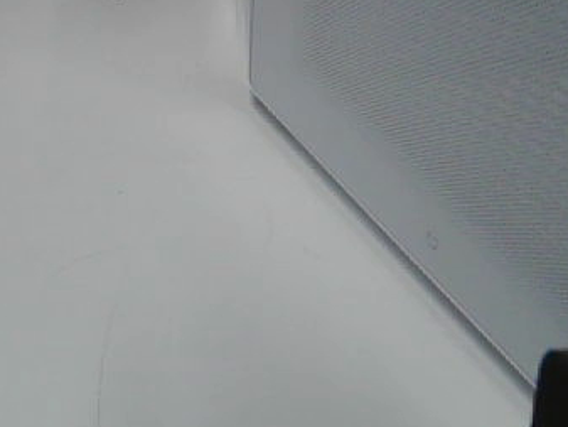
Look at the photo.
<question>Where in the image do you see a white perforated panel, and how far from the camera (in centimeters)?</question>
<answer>(514, 127), 35.2 centimeters</answer>
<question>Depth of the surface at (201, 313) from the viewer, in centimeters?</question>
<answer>43.5</answer>
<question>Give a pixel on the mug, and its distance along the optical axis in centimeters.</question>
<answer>Not found.</answer>
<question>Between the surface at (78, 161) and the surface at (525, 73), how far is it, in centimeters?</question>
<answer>28.1</answer>
